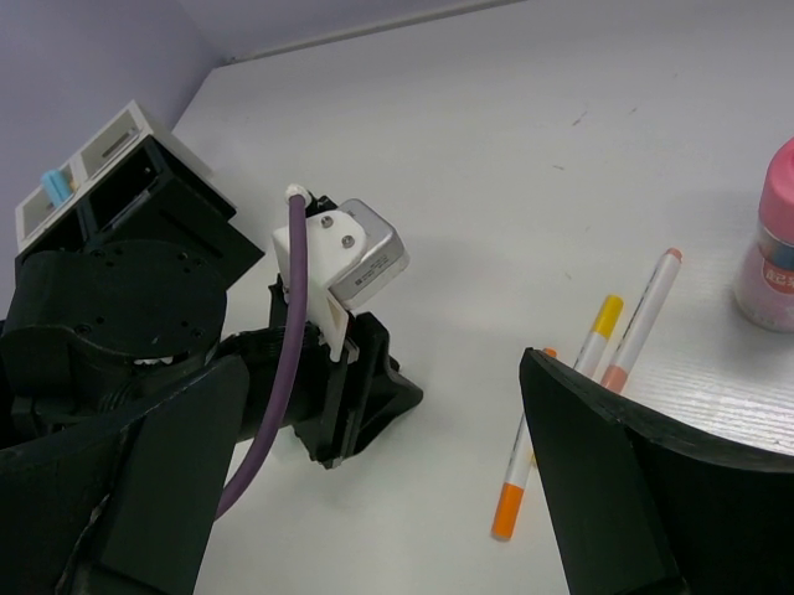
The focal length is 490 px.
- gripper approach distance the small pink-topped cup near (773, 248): 8.4 centimetres
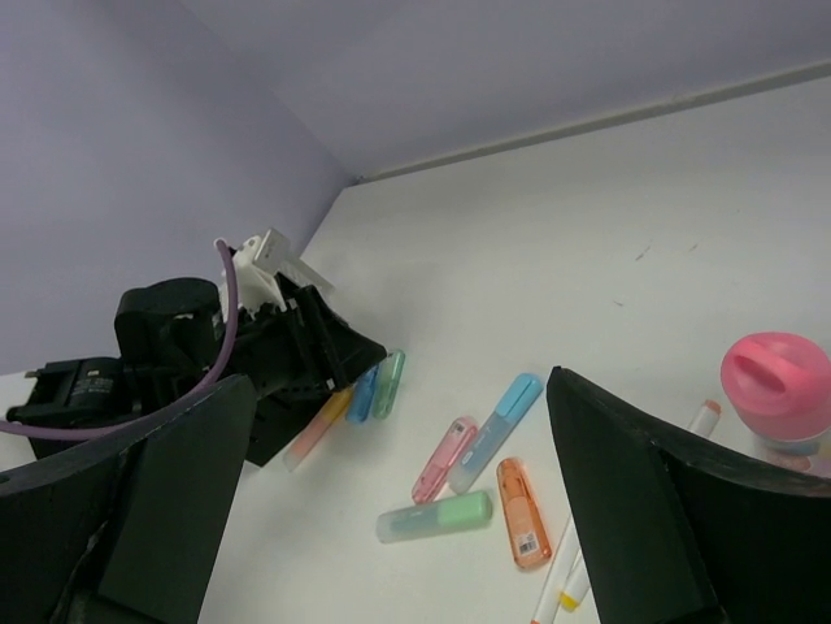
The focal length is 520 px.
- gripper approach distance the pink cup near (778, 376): 3.7 centimetres
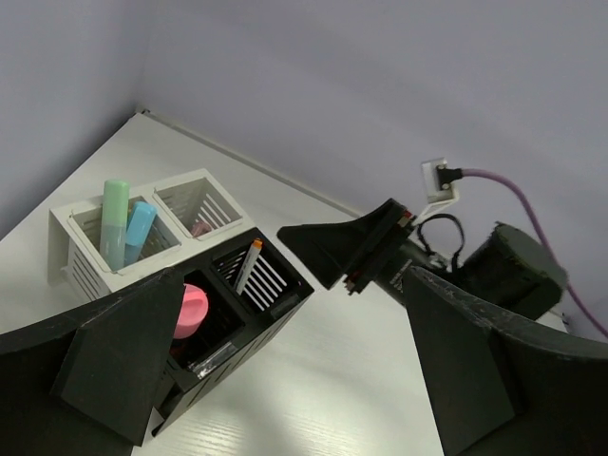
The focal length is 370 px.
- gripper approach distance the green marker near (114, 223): 15.6 centimetres
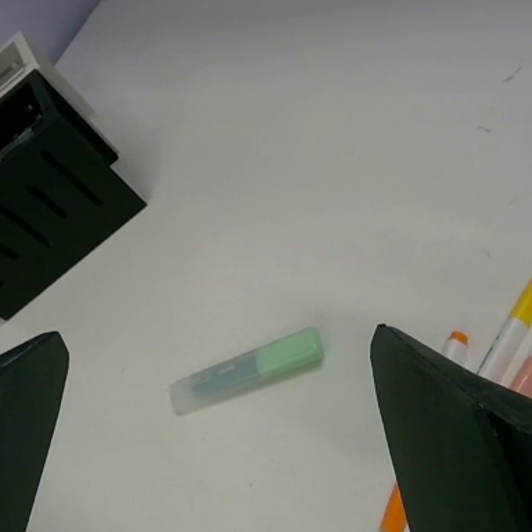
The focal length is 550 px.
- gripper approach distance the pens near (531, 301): 10.7 centimetres
